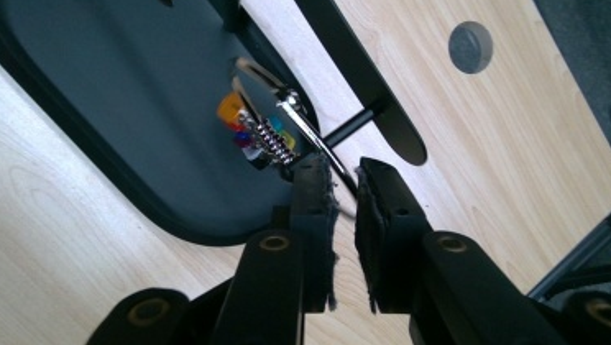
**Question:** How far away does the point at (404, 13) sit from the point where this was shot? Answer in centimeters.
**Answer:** approximately 32.9 centimeters

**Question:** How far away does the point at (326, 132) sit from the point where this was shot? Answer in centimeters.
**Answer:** approximately 32.1 centimeters

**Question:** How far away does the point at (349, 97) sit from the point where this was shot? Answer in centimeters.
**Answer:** approximately 32.4 centimeters

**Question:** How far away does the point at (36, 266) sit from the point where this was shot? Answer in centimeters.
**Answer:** approximately 28.2 centimeters

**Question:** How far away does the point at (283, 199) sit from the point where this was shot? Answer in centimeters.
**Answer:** approximately 31.5 centimeters

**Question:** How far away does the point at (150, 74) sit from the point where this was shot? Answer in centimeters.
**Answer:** approximately 28.7 centimeters

